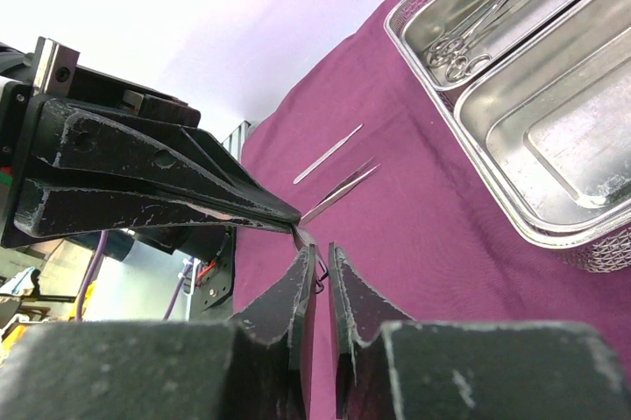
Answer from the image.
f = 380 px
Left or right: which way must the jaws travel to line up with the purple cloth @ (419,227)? right
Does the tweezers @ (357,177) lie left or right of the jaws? right
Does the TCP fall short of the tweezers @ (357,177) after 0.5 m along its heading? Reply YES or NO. NO
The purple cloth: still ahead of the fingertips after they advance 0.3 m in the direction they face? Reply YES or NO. NO
